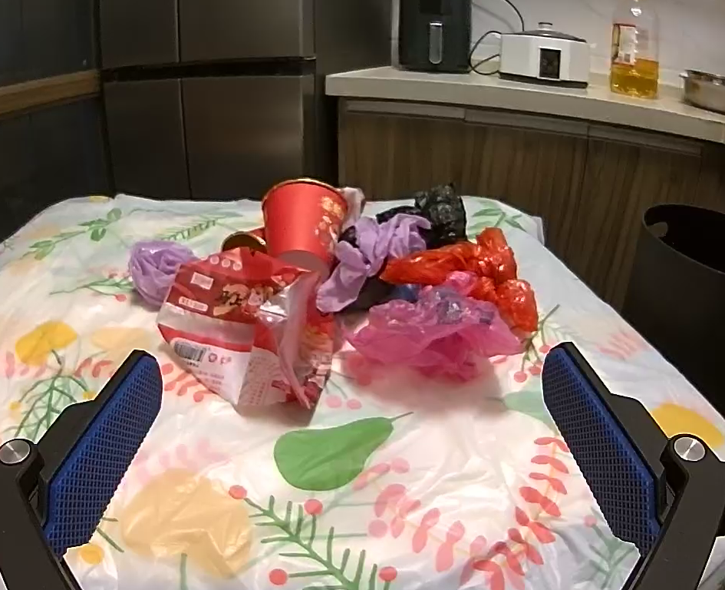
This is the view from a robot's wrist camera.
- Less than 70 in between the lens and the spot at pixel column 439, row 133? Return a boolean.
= True
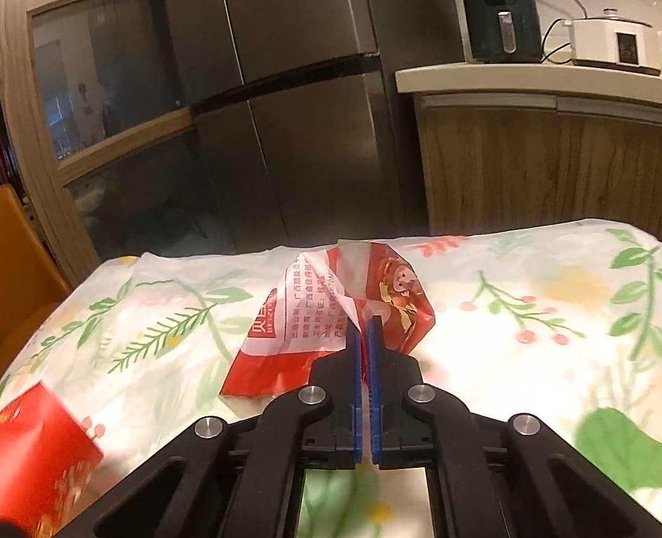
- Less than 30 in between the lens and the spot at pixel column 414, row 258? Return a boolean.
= True
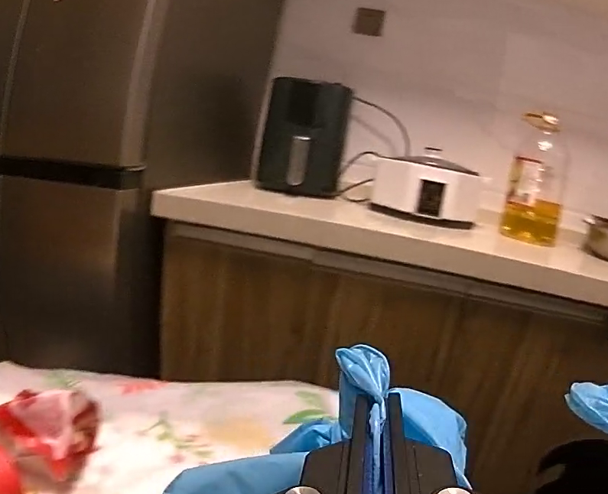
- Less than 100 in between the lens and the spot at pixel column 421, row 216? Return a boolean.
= True
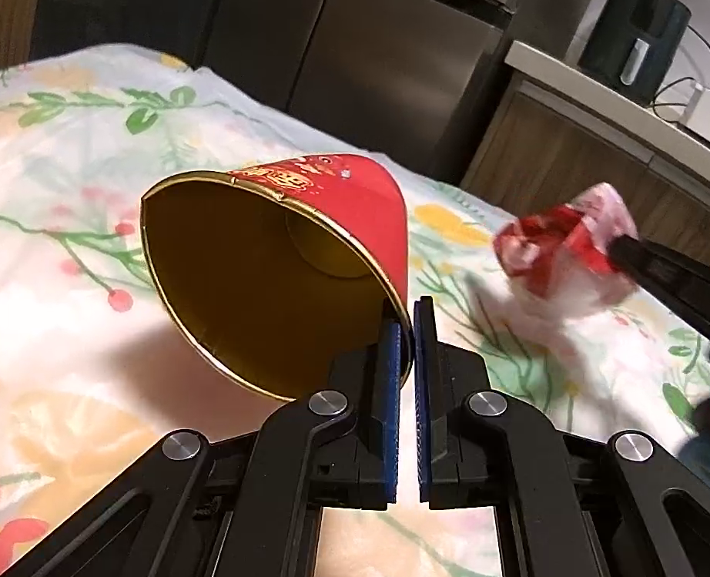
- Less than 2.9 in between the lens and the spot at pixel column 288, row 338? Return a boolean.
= False
